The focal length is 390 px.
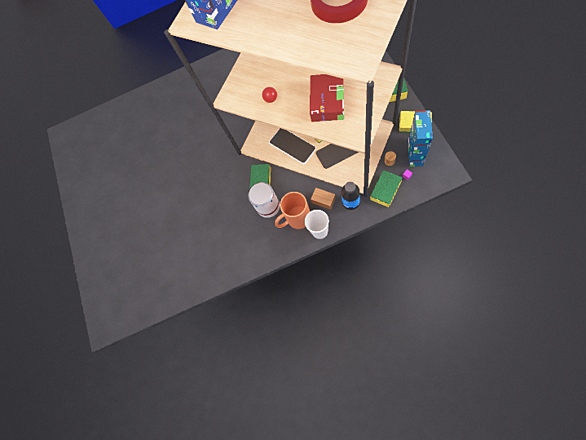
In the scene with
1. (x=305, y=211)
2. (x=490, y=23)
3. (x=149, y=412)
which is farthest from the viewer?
(x=490, y=23)

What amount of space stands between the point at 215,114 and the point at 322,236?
17.73 inches

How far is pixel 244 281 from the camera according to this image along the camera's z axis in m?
1.15

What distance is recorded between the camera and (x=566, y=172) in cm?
188.6

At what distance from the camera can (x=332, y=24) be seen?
0.73m

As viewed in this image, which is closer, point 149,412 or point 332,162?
point 332,162

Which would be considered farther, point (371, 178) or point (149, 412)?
point (149, 412)

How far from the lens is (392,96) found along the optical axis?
122.9 centimetres

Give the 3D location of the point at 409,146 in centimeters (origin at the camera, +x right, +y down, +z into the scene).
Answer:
(35.1, -22.1, 116.5)

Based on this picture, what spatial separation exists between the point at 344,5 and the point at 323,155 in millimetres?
540

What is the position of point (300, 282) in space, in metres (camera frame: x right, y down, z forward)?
(0.037, 0.307, 1.925)

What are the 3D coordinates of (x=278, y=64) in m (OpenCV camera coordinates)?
(-0.039, -0.418, 1.045)

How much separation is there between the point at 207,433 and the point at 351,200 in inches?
53.16

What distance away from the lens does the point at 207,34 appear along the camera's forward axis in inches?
30.51

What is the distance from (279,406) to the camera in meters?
1.76

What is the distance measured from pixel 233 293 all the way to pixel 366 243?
28.02 inches

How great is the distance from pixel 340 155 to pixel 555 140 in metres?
1.40

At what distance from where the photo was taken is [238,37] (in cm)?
76.0

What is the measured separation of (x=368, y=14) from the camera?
72.8cm

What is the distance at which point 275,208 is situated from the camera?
3.795ft

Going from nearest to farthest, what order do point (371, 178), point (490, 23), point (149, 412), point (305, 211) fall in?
point (305, 211)
point (371, 178)
point (149, 412)
point (490, 23)

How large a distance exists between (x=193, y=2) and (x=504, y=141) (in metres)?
1.79
